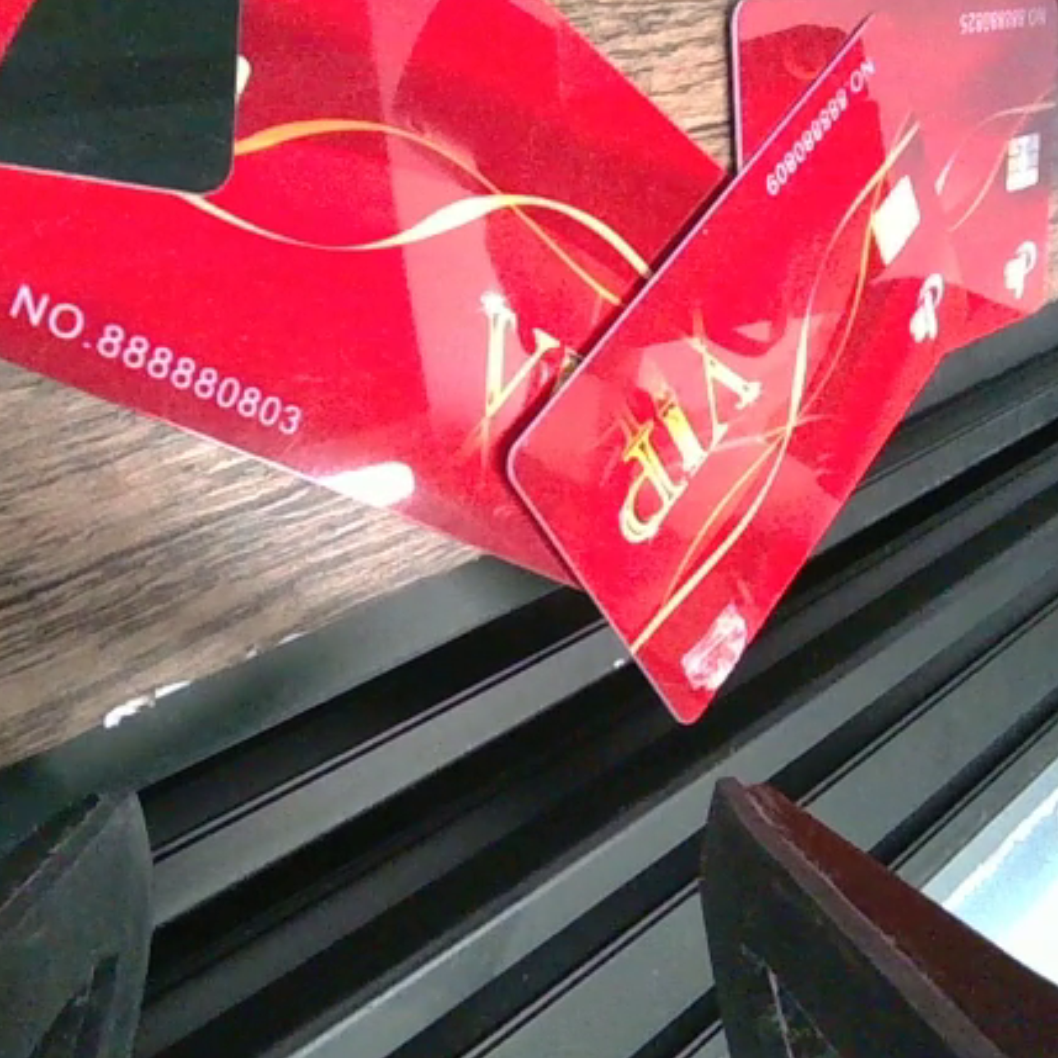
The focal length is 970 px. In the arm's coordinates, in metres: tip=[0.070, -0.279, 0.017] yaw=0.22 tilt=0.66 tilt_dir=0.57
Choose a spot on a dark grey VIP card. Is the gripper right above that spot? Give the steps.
Dark grey VIP card: pixel (112, 85)
Where the gripper would land: (320, 762)
Gap right in the image: about -0.023 m
Gap up in the image: about 0.070 m
Image right, in the arm's axes = (cos(yaw), sin(yaw)) = (cos(0.22), sin(0.22)) = (0.976, 0.218)
Image up, in the arm's axes = (-sin(yaw), cos(yaw)) = (-0.218, 0.976)
Move = gap right * image right + gap up * image up = -0.023 * (0.976, 0.218) + 0.070 * (-0.218, 0.976) = (-0.038, 0.063) m
Goal = tip + move = (0.070, -0.279) + (-0.038, 0.063) = (0.032, -0.216) m
Distance to move = sqrt((-0.038)^2 + 0.063^2) = 0.074 m
Lined up (within 0.02 m)? 0.074 >= 0.02, so no
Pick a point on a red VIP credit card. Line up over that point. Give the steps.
Red VIP credit card: pixel (689, 467)
Where the gripper would land: (320, 762)
Gap right in the image: about 0.047 m
Gap up in the image: about 0.032 m
Image right, in the arm's axes = (cos(yaw), sin(yaw)) = (cos(0.22), sin(0.22)) = (0.976, 0.218)
Image up, in the arm's axes = (-sin(yaw), cos(yaw)) = (-0.218, 0.976)
Move = gap right * image right + gap up * image up = 0.047 * (0.976, 0.218) + 0.032 * (-0.218, 0.976) = (0.039, 0.041) m
Goal = tip + move = (0.070, -0.279) + (0.039, 0.041) = (0.109, -0.238) m
Distance to move = sqrt(0.039^2 + 0.041^2) = 0.057 m
Lined up already (within 0.02 m)? 0.057 >= 0.02, so no
